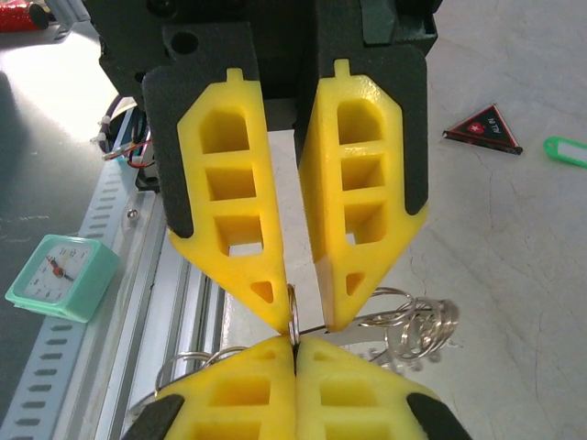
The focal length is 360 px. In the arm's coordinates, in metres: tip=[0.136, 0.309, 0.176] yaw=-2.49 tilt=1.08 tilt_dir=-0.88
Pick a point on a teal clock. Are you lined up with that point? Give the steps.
Teal clock: at (66, 275)
Spot straight below the gripper: (316, 428)
Error right in the image ≈ -0.190 m
Error up in the image ≈ 0.105 m
Image right, in the arm's axes = (cos(yaw), sin(yaw)) = (cos(-2.49), sin(-2.49)) = (-0.795, -0.606)
Image up, in the arm's axes = (-sin(yaw), cos(yaw)) = (0.606, -0.795)
Move = error right × image right + error up × image up = -0.190 × (-0.795, -0.606) + 0.105 × (0.606, -0.795) = (0.215, 0.032) m
New position = tip + move = (0.136, 0.309) + (0.215, 0.032) = (0.351, 0.341) m
Length of the move = √(0.215² + 0.032²) = 0.217 m
Lined up (within 0.02 m)? 0.217 ≥ 0.02, so no
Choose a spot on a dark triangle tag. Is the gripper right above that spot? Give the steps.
Dark triangle tag: at (486, 128)
Spot straight below the gripper: (316, 428)
Error right in the image ≈ 0.174 m
Error up in the image ≈ 0.243 m
Image right, in the arm's axes = (cos(yaw), sin(yaw)) = (cos(-2.49), sin(-2.49)) = (-0.795, -0.606)
Image up, in the arm's axes = (-sin(yaw), cos(yaw)) = (0.606, -0.795)
Move = error right × image right + error up × image up = 0.174 × (-0.795, -0.606) + 0.243 × (0.606, -0.795) = (0.009, -0.299) m
New position = tip + move = (0.136, 0.309) + (0.009, -0.299) = (0.145, 0.010) m
Length of the move = √(0.009² + (-0.299)²) = 0.299 m
Lined up (within 0.02 m)? 0.299 ≥ 0.02, so no
